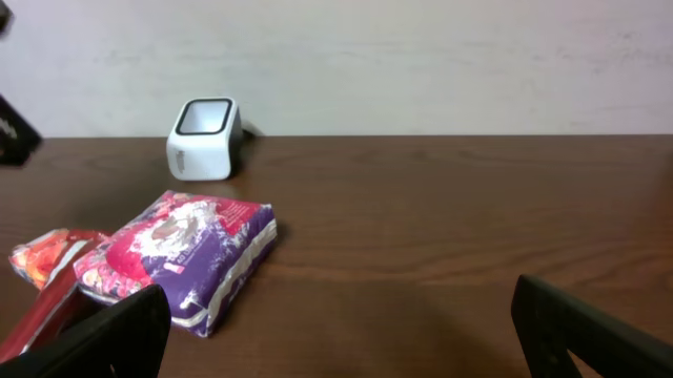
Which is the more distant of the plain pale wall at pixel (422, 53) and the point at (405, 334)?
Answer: the plain pale wall at pixel (422, 53)
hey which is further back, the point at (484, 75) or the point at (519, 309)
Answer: the point at (484, 75)
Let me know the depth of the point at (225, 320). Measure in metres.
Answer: ~0.283 m
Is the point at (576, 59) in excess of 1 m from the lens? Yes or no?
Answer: no
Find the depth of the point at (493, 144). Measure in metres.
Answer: ~0.552 m
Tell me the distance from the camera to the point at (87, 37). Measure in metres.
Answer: ~0.539 m
